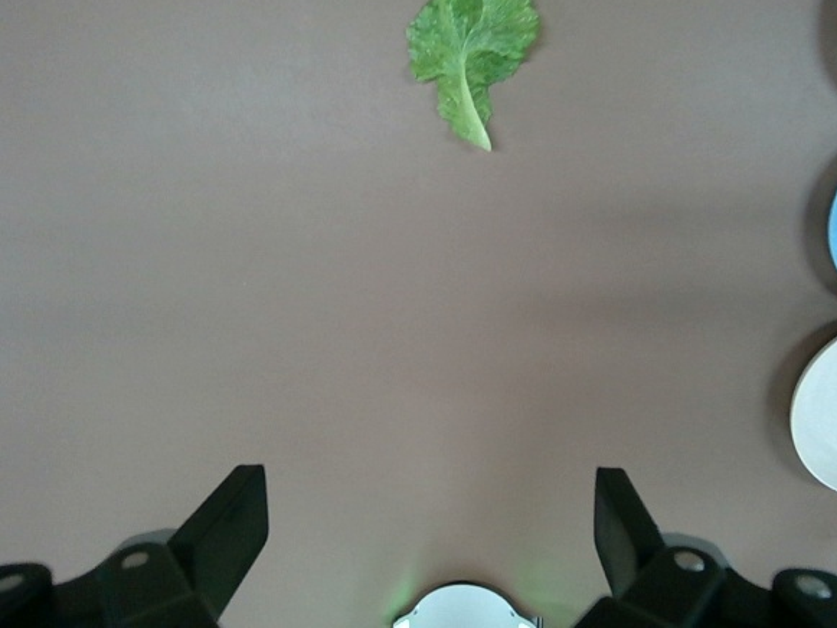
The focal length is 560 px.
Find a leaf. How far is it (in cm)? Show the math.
Position in the image: (471, 36)
Edges: (410, 27), (515, 70)
Span in the image = √((515 - 410)² + (70 - 27)²) = 113 px
Actual span ≈ 11.3 cm
Distance = focal length × actual span / span in the image = 560 × 11.3 / 113 = 56.0 cm
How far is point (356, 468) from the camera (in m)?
0.679
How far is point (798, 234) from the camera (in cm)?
59.4
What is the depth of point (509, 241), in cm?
60.5
